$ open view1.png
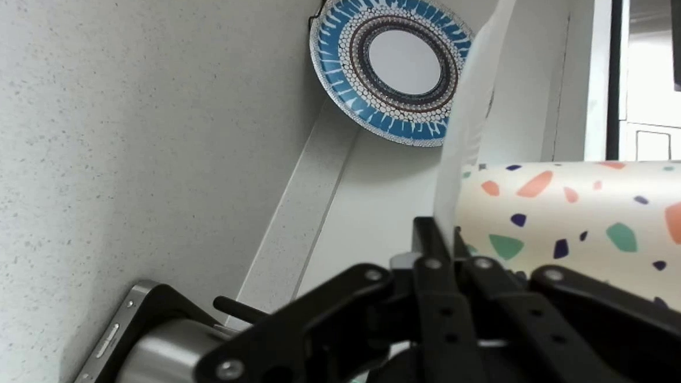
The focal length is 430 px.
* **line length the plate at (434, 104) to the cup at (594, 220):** 77.2 cm
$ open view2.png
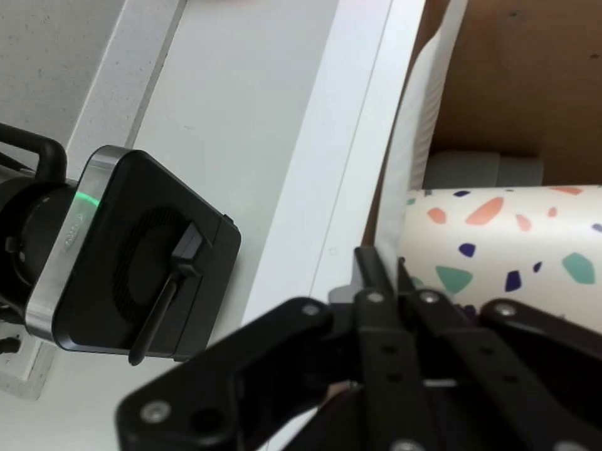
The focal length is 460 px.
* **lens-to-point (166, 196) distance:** 42.5 cm
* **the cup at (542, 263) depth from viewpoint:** 16.6 cm
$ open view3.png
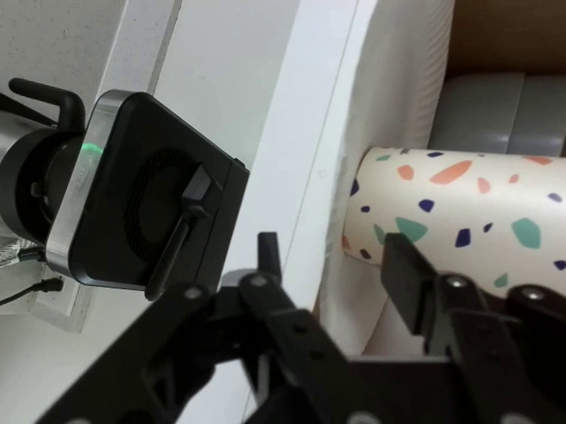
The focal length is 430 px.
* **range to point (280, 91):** 22.4 cm
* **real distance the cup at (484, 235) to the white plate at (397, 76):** 10.5 cm
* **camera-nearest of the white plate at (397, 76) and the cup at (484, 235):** the cup
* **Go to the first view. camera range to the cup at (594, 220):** 16.0 cm
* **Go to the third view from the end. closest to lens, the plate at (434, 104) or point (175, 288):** point (175, 288)
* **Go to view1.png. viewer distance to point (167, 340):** 53.0 cm
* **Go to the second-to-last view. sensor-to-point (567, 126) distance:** 35.9 cm
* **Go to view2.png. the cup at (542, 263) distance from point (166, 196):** 33.7 cm
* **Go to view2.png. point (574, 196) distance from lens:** 18.0 cm
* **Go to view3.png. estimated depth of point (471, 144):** 35.5 cm
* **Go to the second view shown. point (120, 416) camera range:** 8.1 cm
